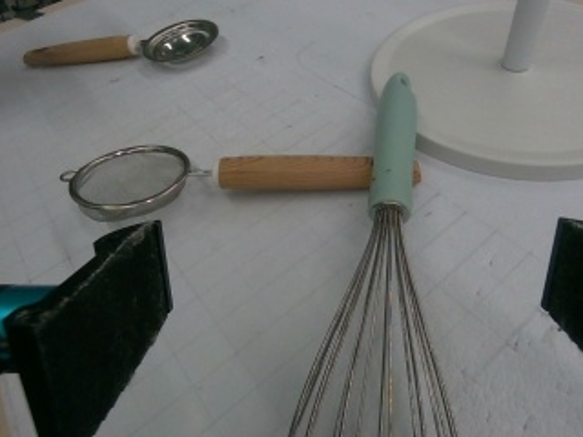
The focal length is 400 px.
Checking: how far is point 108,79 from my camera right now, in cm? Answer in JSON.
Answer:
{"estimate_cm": 37.6}
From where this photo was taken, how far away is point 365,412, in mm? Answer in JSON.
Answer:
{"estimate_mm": 163}
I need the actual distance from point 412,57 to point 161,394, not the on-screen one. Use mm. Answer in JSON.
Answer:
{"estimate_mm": 285}
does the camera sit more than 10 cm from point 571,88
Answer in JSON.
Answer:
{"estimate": true}
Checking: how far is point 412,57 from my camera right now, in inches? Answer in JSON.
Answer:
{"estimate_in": 12.0}
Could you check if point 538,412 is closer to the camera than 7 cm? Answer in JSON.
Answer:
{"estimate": false}
